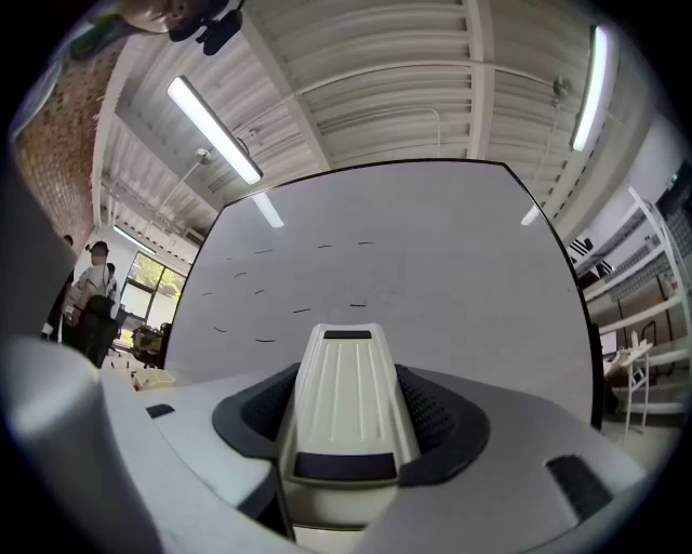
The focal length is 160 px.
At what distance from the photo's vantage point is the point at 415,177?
42.6 centimetres

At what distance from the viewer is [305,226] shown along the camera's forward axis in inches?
16.74

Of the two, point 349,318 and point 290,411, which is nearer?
point 290,411

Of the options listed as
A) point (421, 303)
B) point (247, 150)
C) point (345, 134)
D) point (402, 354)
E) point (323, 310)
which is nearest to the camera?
point (402, 354)

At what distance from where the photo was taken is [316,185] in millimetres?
526

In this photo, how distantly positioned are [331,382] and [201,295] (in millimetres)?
561

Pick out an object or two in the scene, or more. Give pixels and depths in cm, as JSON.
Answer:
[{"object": "cream eraser", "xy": [348, 400], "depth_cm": 7.0}, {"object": "board", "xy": [433, 249], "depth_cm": 30.4}]

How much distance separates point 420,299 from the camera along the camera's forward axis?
0.873 ft

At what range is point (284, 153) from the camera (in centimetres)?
137.3

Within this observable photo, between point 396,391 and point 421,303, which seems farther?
point 421,303

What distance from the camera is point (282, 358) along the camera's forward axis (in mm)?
270

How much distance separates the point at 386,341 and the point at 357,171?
21.29 inches

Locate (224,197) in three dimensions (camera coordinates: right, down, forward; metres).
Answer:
(-1.675, -1.086, 1.780)

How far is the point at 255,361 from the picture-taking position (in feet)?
0.910

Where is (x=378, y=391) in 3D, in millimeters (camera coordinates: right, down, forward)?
(16, 58, 73)

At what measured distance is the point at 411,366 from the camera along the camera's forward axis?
0.724 feet

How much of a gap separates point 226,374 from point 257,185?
6.888 ft

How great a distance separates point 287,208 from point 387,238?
357mm
